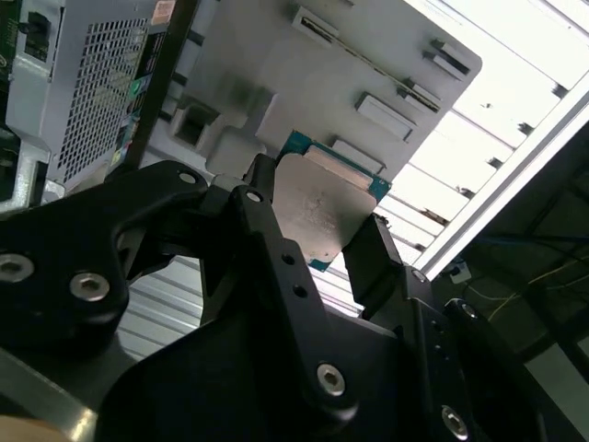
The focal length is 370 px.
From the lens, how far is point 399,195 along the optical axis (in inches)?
15.15

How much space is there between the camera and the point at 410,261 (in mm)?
428

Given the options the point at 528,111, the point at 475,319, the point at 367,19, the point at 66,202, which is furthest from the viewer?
the point at 528,111

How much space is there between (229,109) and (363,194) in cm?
23.4

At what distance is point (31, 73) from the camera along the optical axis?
0.562 ft

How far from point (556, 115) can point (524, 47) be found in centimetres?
7.4

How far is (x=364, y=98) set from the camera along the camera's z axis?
0.32m

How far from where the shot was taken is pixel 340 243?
0.15 metres

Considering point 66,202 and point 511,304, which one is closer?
point 66,202

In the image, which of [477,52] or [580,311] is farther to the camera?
[580,311]

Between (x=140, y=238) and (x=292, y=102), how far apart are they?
272 millimetres

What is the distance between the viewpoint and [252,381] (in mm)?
64

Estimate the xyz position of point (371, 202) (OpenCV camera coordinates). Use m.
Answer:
(0.031, -0.007, 0.144)

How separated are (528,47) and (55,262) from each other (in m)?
0.38

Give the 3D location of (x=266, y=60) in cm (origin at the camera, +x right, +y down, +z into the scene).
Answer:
(-2.3, -13.8, 31.6)

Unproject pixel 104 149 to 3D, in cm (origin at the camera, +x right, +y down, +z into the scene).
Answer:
(-15.2, -5.6, 29.2)

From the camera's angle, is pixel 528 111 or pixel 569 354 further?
pixel 569 354

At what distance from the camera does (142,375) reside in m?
0.06

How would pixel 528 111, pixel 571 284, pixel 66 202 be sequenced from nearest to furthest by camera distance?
pixel 66 202 → pixel 528 111 → pixel 571 284

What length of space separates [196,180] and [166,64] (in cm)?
25.3

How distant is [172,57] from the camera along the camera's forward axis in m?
0.31

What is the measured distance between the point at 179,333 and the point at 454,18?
0.48 m

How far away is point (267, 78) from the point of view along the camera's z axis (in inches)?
12.75
